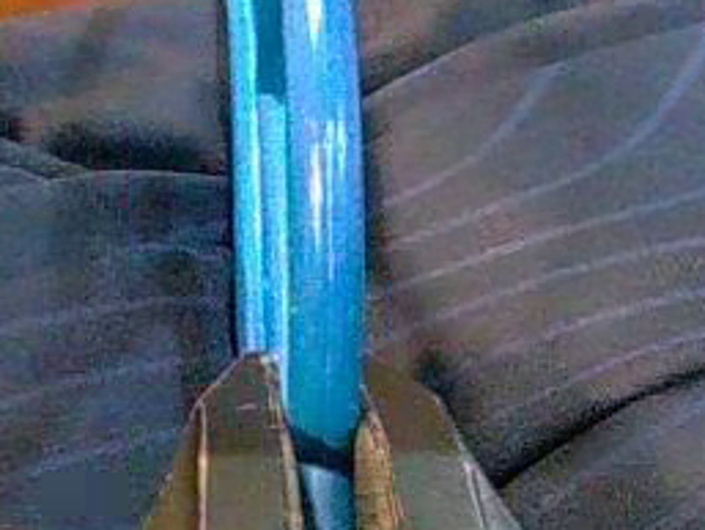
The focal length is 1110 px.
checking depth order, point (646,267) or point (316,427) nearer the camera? Point (316,427)
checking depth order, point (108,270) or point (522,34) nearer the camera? Point (108,270)
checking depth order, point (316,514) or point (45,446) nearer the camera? Point (316,514)
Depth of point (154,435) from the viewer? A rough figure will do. ~16 centimeters
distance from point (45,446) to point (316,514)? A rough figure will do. ~8 centimeters
